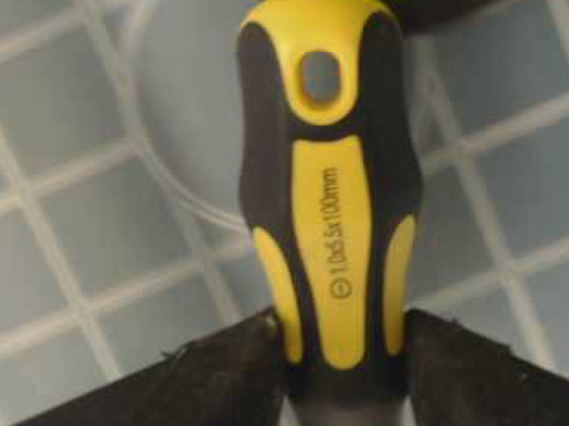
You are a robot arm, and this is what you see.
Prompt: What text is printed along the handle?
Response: 1.0x5.5x100mm

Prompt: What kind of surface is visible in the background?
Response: The background is a grey-blue surface crossed by pale grid lines.

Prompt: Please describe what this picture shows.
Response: The picture shows a yellow and black screwdriver handle between two dark gripper fingers, above a surface with a pale grid pattern.

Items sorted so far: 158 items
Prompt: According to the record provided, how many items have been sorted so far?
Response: A total of 158 items have been sorted so far.

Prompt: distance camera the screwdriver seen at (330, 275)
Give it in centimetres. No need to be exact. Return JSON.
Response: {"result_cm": 14}

